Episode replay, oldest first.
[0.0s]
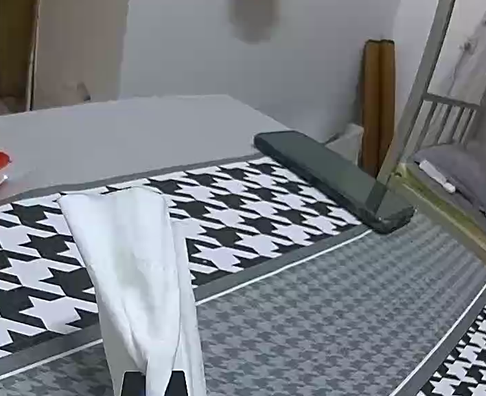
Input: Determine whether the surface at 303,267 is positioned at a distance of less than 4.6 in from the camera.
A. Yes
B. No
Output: B
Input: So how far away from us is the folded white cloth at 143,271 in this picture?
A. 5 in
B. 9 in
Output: A
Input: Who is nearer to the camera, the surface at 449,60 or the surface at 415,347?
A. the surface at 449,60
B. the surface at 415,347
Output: B
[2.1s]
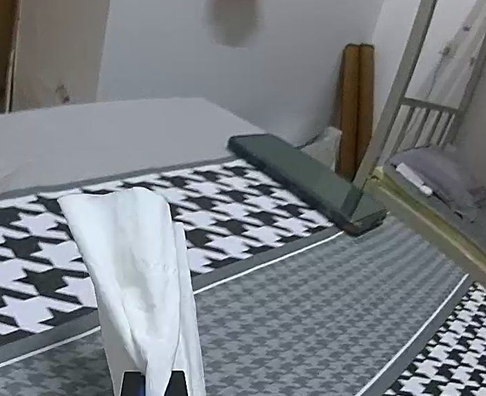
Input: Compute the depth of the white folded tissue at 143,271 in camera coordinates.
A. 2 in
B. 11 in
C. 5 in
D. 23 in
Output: C
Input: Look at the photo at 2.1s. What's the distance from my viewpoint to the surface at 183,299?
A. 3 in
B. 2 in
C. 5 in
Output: C
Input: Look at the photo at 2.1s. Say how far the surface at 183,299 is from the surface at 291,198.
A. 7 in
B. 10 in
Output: B
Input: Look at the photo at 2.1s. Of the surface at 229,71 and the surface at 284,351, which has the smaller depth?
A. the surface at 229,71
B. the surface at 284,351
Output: B
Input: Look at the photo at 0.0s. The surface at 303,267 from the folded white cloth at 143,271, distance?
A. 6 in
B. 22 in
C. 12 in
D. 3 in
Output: A
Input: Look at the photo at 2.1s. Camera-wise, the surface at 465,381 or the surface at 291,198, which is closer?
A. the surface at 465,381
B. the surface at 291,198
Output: A
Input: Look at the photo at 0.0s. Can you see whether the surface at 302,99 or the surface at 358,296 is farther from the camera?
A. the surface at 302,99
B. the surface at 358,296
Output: A
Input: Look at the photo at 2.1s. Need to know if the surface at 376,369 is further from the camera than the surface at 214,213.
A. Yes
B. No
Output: B
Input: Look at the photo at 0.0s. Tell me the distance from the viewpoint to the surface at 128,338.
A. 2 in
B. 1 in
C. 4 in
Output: C
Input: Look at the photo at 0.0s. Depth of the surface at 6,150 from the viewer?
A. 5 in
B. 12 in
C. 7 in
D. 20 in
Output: B
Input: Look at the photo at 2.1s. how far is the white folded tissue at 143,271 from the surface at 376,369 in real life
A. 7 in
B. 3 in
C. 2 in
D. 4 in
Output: A
